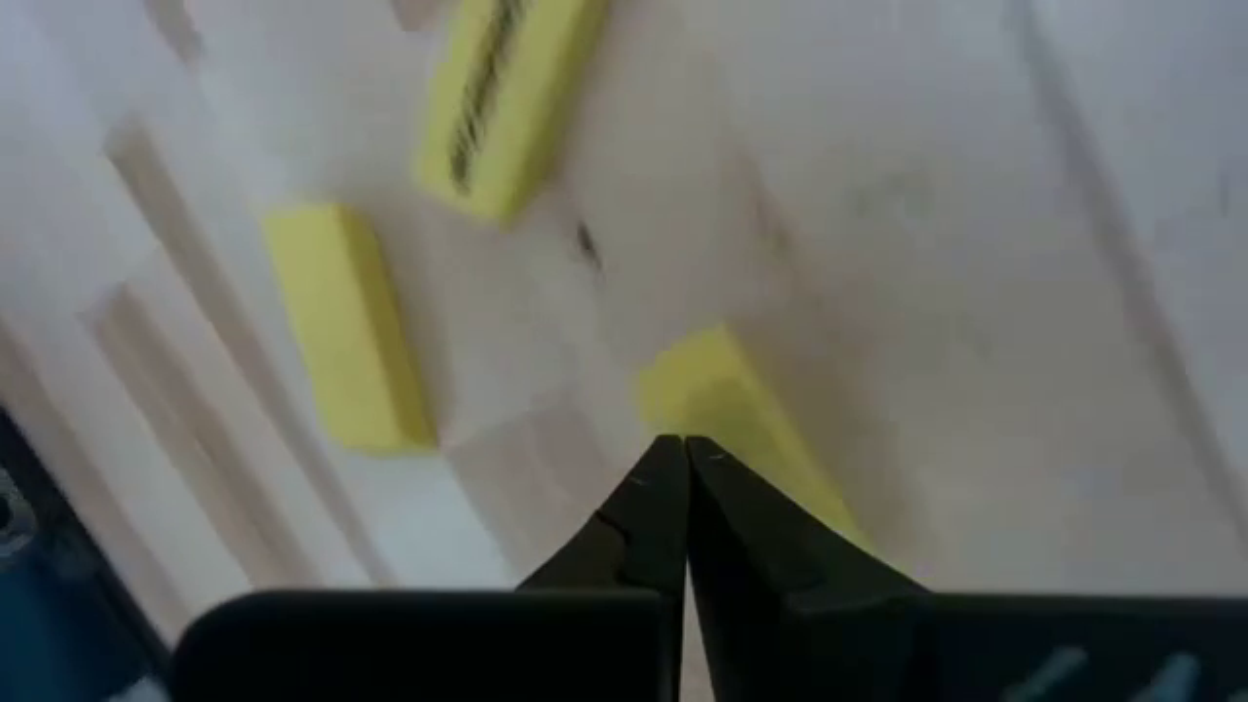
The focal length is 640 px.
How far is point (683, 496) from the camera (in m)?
0.081
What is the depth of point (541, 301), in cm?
12.8
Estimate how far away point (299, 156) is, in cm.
13.6
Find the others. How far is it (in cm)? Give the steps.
Pixel: (351, 320)
Endpoints: (310, 205), (389, 453)
Apparent size = sqrt((389 - 310)**2 + (453 - 205)**2) = 260 px
Actual size ~ 5.4 cm
Distance = focal length * actual size / apparent size = 640 * 5.4 / 260 = 13.3 cm
